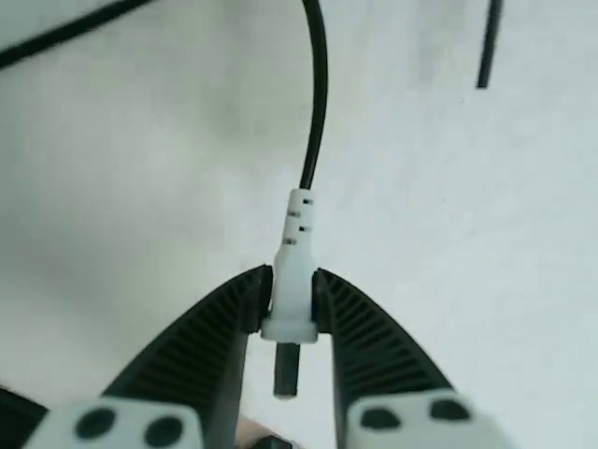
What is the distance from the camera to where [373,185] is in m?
0.161

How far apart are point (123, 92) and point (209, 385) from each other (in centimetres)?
11.0

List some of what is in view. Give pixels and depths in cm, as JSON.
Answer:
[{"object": "plug", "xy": [297, 235], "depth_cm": 12.2}]

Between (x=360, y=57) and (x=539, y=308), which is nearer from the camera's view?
(x=360, y=57)

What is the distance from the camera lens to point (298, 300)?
0.122 metres

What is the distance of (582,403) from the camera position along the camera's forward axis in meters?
0.204

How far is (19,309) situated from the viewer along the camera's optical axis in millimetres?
187

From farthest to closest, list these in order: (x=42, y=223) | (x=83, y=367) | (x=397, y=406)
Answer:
(x=83, y=367), (x=42, y=223), (x=397, y=406)

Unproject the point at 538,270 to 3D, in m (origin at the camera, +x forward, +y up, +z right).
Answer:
(0.174, -0.019, 0.095)

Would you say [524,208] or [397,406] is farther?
[524,208]

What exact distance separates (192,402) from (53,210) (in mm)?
123

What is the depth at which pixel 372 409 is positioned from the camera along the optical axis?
3.02 inches

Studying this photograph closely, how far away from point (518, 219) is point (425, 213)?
3.6 cm

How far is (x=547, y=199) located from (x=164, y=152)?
0.145 metres

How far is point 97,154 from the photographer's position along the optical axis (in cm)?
15.7

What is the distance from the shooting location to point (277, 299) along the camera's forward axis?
0.123m

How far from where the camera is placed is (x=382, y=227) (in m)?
0.167

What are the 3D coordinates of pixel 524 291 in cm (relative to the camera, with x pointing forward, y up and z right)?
(17.8, -2.8, 9.1)
